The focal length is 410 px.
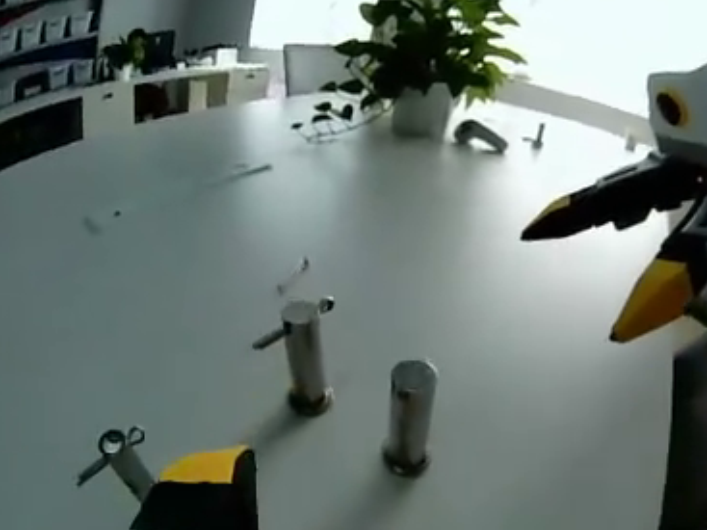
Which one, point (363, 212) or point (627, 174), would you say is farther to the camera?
point (363, 212)

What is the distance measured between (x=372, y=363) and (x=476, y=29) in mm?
803

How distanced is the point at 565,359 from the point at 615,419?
64 millimetres

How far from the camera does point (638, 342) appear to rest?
0.279m

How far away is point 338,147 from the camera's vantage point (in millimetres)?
735

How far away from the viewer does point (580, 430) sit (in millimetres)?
207

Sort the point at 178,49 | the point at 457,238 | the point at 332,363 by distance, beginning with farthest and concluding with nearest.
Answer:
1. the point at 178,49
2. the point at 457,238
3. the point at 332,363

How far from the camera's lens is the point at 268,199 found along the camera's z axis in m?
0.497

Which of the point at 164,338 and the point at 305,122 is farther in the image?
the point at 305,122

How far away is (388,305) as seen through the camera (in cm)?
32.1

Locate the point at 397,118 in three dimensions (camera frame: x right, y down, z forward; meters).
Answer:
(0.086, -0.328, 0.880)

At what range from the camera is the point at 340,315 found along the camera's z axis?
0.307 m

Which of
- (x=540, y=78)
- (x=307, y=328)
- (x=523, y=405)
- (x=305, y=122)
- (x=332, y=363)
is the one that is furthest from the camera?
(x=540, y=78)

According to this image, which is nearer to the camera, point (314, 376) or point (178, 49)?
point (314, 376)

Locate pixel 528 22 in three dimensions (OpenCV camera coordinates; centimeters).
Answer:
(95.9, -152.5, 203.6)

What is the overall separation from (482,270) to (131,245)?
1.184ft

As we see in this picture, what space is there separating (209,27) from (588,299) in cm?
543.4

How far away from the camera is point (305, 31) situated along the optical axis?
11.086 feet

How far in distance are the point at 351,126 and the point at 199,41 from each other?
193.93 inches

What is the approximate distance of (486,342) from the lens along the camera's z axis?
28.3cm

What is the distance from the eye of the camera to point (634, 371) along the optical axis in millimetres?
247

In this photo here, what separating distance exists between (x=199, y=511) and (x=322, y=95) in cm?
143.9

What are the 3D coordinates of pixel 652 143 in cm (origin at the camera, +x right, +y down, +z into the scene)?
(161.0, -72.0, 176.6)
